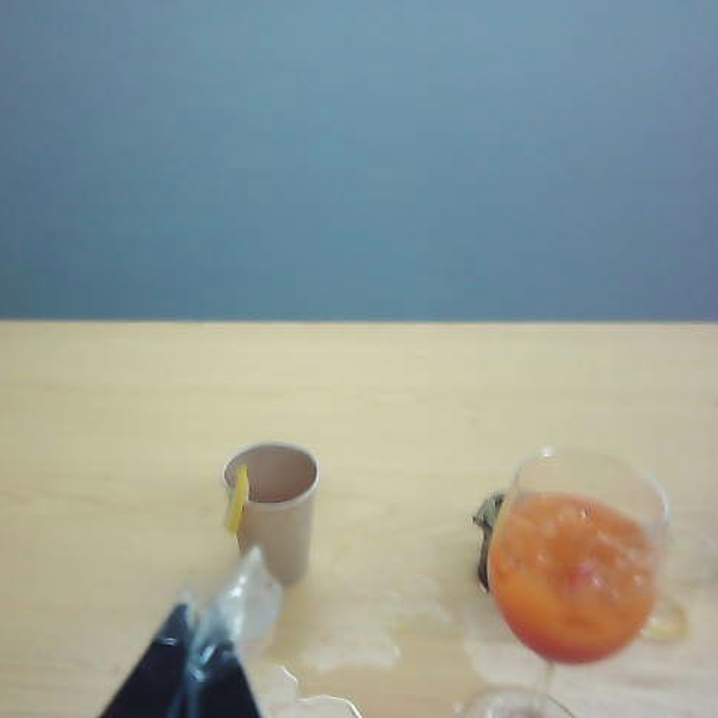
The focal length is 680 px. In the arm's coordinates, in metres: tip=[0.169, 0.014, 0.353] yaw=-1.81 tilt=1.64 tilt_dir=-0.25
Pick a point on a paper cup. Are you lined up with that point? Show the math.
Paper cup: pixel (274, 510)
Going straight down, the gripper lands: below the image
Offset right in the image ~ -0.001 m
Offset up in the image ~ 0.315 m
Image right, in the arm's axes = (cos(yaw), sin(yaw)) = (cos(-1.81), sin(-1.81)) = (-0.237, -0.972)
Image up, in the arm's axes = (-sin(yaw), cos(yaw)) = (0.972, -0.237)
Move = offset right * image right + offset up * image up = -0.001 * (-0.237, -0.972) + 0.315 * (0.972, -0.237) = (0.306, -0.074) m
Target = tip + move = (0.169, 0.014) + (0.306, -0.074) = (0.475, -0.060) m
Length of the move = sqrt(0.306**2 + (-0.074)**2) = 0.315 m
Lined up (within 0.02 m)? 0.315 >= 0.02, so no
